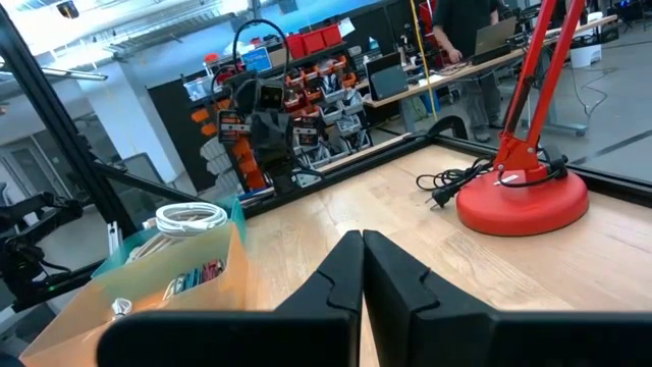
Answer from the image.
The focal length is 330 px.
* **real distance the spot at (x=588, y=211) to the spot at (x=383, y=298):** 0.418 m
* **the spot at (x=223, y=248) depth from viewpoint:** 0.576 m
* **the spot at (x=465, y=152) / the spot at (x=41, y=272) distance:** 0.979 m
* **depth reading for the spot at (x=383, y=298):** 0.077 m
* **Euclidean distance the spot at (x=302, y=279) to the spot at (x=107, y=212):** 0.501 m
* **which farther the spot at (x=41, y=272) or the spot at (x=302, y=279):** the spot at (x=41, y=272)
